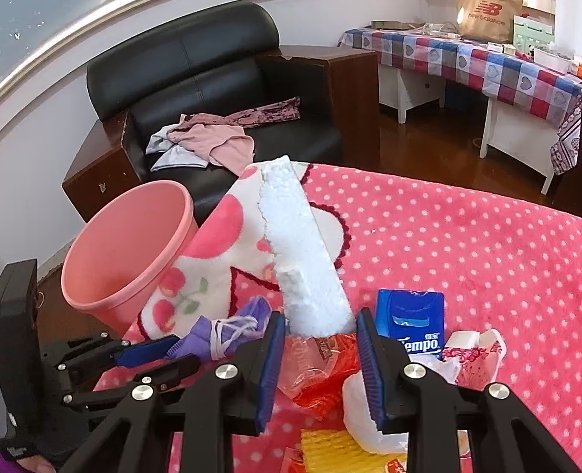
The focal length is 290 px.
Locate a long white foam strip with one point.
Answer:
(300, 254)

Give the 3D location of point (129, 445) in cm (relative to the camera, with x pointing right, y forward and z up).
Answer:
(-4.0, 4.6, -4.8)

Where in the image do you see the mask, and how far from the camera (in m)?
[231, 333], 0.211 m

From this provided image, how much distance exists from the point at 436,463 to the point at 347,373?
13.6cm

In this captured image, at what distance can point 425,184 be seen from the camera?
29.3 cm

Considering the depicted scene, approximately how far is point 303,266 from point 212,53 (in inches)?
44.54

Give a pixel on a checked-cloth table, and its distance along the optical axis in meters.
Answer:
[481, 64], 0.805 meters

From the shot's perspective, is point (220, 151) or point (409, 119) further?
point (409, 119)

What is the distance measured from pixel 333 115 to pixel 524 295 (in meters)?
0.70

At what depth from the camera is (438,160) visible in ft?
3.83

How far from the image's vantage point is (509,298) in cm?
19.7

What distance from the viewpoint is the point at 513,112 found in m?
0.83

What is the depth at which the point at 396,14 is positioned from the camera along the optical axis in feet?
4.58

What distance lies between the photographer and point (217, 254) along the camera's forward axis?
306 mm

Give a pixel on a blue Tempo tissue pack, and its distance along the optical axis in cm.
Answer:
[412, 319], 18.6 cm

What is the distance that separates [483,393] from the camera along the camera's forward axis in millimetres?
60

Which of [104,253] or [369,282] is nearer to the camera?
[369,282]

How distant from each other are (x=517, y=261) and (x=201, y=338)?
0.30 meters

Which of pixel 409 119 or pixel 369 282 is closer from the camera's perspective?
pixel 369 282

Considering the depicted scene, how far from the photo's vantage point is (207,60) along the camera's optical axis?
3.059 feet

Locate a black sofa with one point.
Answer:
[207,78]

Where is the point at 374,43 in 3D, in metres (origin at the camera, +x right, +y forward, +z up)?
(0.415, 1.217, 1.031)

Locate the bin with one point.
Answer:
(129, 254)
